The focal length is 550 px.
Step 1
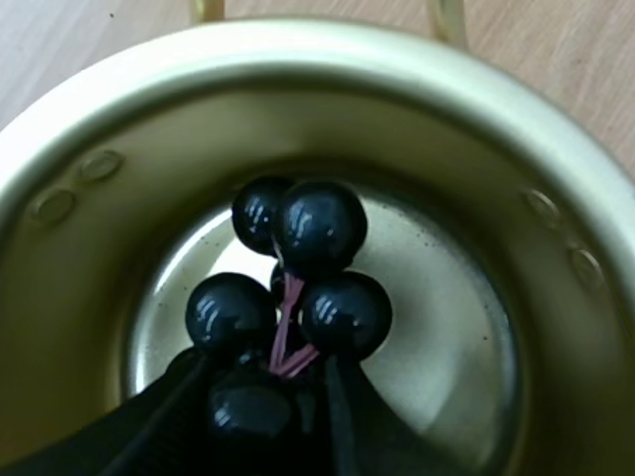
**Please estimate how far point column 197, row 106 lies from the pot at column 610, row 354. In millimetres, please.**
approximately 101 millimeters

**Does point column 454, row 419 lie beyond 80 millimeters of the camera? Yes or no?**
yes

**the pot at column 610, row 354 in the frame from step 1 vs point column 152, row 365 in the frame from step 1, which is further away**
point column 152, row 365 in the frame from step 1

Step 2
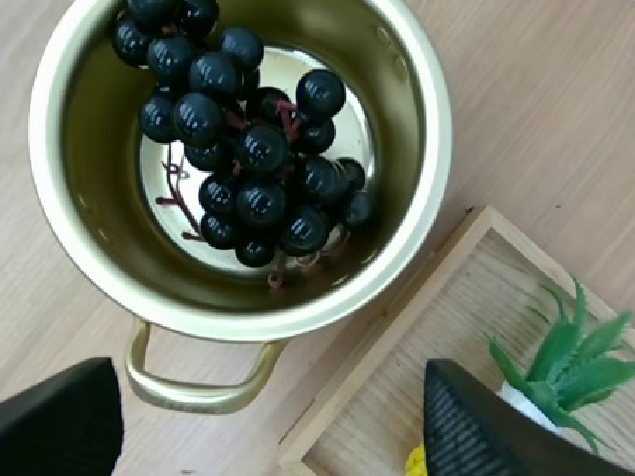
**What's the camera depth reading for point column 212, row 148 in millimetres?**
approximately 221 millimeters

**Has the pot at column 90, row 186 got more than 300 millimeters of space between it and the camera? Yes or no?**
no

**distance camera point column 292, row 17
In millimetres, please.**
approximately 259 millimeters

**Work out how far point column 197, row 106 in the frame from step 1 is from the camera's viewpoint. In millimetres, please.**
approximately 118 millimeters

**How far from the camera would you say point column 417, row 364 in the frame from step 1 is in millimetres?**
approximately 167 millimeters

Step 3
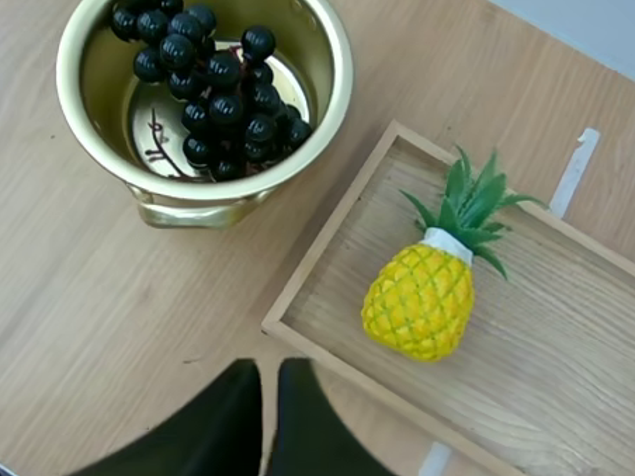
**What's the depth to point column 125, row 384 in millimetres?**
approximately 331 millimeters

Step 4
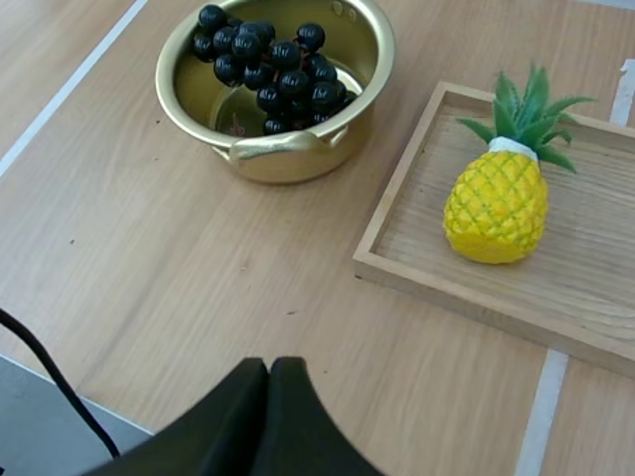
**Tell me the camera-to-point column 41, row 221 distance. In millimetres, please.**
approximately 426 millimeters

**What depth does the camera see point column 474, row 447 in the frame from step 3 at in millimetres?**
approximately 311 millimeters

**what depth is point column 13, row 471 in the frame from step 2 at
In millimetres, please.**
approximately 81 millimeters

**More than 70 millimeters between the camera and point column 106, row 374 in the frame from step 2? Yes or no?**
yes

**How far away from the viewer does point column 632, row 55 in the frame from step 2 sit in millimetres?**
approximately 293 millimeters

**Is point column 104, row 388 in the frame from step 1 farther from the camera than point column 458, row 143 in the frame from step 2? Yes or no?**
no

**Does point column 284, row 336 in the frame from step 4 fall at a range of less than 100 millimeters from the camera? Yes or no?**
no

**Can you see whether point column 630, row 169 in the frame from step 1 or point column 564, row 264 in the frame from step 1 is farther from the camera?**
point column 630, row 169 in the frame from step 1

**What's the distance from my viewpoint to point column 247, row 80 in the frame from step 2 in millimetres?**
approximately 225 millimeters

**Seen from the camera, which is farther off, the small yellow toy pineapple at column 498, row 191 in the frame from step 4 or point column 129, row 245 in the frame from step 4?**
point column 129, row 245 in the frame from step 4

